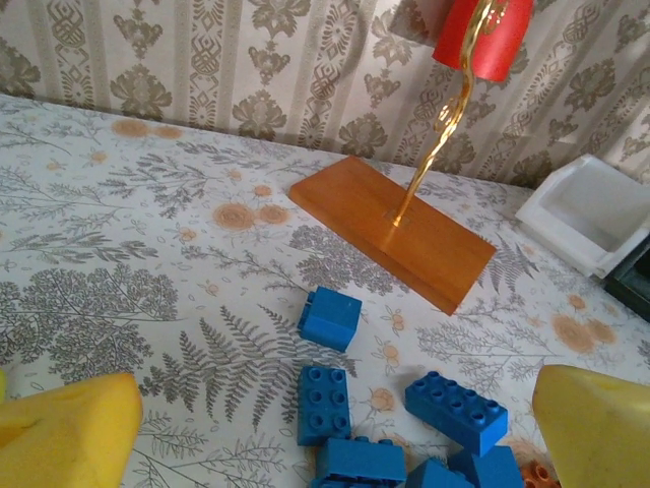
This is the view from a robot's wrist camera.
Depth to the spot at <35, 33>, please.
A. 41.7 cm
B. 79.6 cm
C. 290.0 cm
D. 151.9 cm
A
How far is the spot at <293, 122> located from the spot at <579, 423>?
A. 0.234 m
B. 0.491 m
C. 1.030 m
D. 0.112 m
B
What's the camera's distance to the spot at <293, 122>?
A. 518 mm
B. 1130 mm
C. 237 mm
A
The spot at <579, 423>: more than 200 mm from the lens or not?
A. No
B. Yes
A
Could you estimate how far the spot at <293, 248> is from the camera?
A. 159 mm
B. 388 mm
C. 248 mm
B
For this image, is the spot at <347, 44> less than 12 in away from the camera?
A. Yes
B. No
B
